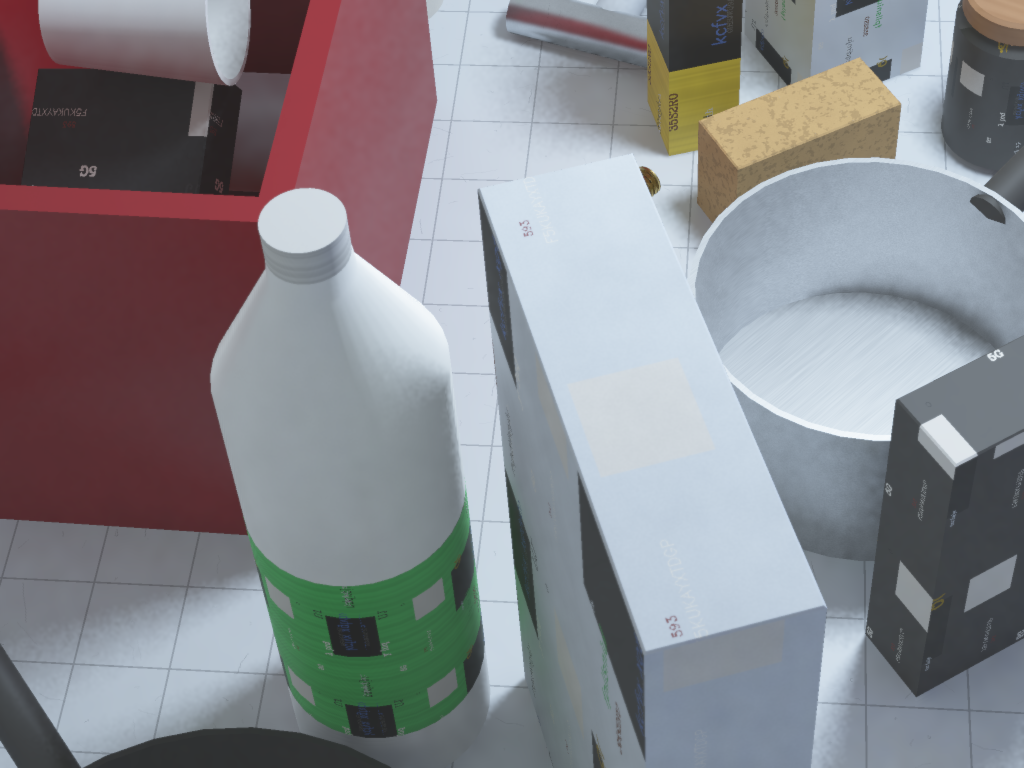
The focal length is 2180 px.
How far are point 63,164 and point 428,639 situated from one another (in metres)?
0.317

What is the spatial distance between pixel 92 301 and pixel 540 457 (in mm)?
261

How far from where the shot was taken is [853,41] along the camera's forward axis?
3.845ft

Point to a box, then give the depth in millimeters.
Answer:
(795, 132), 1100 millimeters

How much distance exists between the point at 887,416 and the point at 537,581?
28.4 centimetres

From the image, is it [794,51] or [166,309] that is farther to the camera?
[794,51]

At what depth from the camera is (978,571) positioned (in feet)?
2.970

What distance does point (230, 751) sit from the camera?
92.2cm

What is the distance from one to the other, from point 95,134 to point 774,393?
1.148ft

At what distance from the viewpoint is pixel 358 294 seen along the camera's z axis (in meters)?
0.754

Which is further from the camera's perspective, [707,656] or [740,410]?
[740,410]

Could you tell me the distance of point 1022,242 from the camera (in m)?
1.017

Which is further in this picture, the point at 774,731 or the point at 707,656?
the point at 774,731

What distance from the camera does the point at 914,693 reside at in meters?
0.962

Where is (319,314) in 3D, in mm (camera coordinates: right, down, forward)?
(-66, -24, 748)

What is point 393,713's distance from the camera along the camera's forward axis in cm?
90.5

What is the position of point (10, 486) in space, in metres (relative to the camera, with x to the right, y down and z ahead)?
(-0.237, 0.048, 1.030)

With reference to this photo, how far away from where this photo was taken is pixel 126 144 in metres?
1.028
